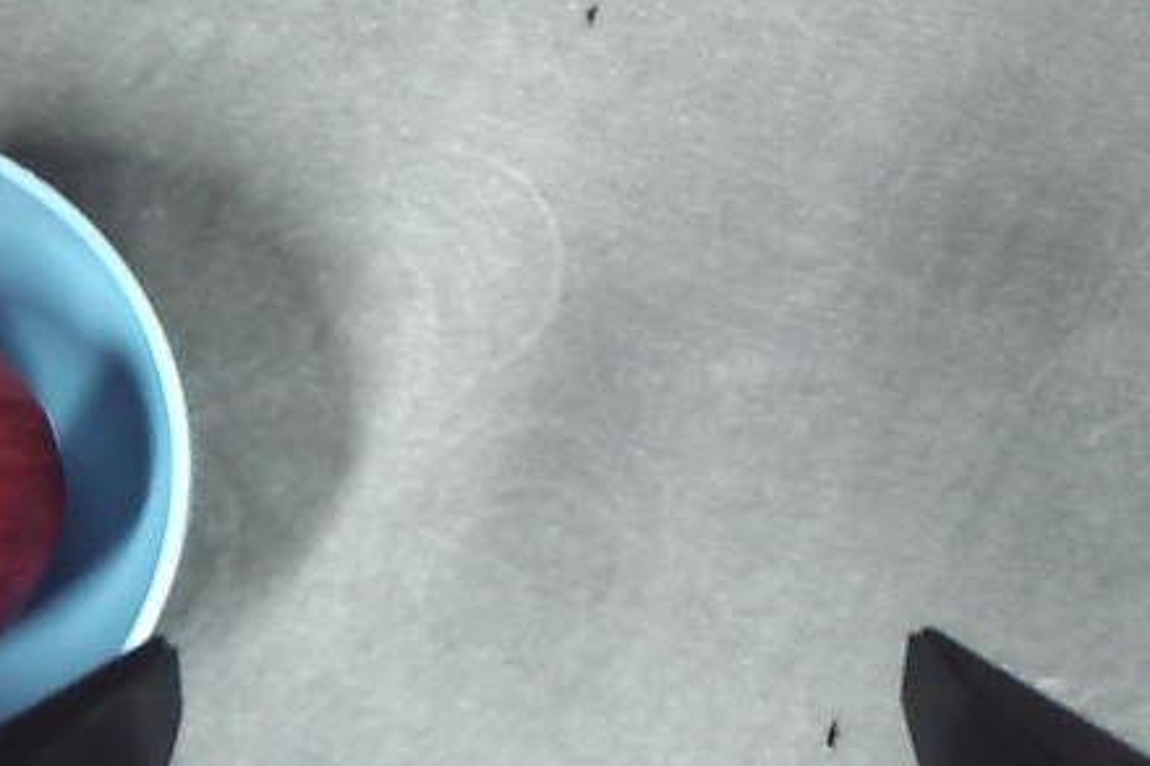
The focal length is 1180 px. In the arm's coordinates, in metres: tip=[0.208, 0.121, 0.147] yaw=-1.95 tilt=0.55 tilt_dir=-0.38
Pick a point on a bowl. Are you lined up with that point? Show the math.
Bowl: pixel (176, 450)
Going straight down, the gripper lands at: (538, 634)
Gap right in the image ~ -0.060 m
Gap up in the image ~ 0.031 m
Image right, in the arm's axes = (cos(yaw), sin(yaw)) = (cos(-1.95), sin(-1.95)) = (-0.370, -0.929)
Image up, in the arm's axes = (-sin(yaw), cos(yaw)) = (0.929, -0.370)
Move = gap right * image right + gap up * image up = -0.060 * (-0.370, -0.929) + 0.031 * (0.929, -0.370) = (0.051, 0.044) m
Goal = tip + move = (0.208, 0.121) + (0.051, 0.044) = (0.259, 0.165) m
Distance to move = sqrt(0.051**2 + 0.044**2) = 0.067 m
Lined up (within 0.02 m)? 0.067 >= 0.02, so no
